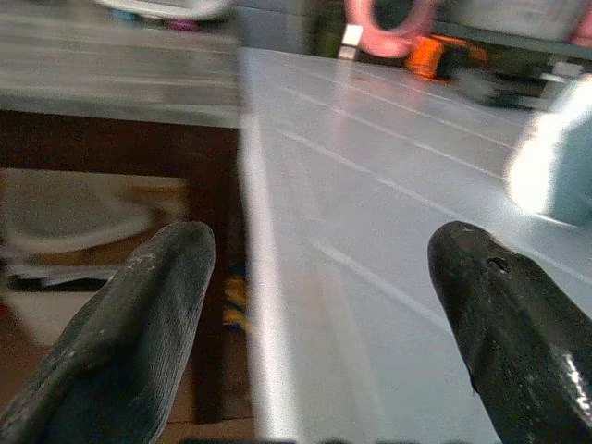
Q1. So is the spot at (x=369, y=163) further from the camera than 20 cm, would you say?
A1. Yes

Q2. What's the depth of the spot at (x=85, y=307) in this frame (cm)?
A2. Roughly 6.4 cm from the viewpoint.

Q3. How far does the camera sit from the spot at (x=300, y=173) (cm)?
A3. Looks like 28.3 cm.

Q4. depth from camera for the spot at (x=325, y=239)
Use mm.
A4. Looks like 220 mm.

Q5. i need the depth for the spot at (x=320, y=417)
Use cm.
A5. That's 13.3 cm.

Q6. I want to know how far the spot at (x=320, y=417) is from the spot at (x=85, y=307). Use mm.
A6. Approximately 98 mm.

